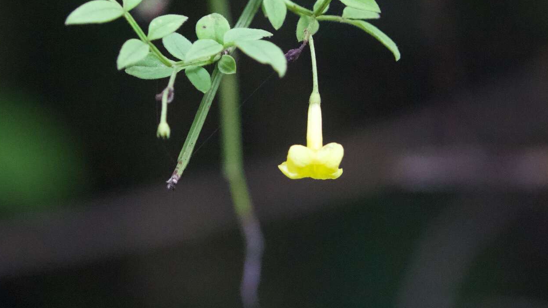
Input: Tell me the distance between the camera and the pale yellow corolla tube seen at 313,151. (Unit: cm) Roughly is fine. Answer in a sentence.
Output: The pale yellow corolla tube seen at 313,151 has a depth from the camera of 24 cm.
Input: Tell me the distance between the camera and the spot at 213,38. (Unit: cm) Roughly is fine. Answer in a sentence.
Output: The spot at 213,38 has a depth from the camera of 24 cm.
Input: The pale yellow corolla tube seen at 313,151 from the spot at 213,38, distance in cm? Roughly is fine. Answer in a sentence.
Output: The 3D distance between the pale yellow corolla tube seen at 313,151 and the spot at 213,38 comes to 3 cm.
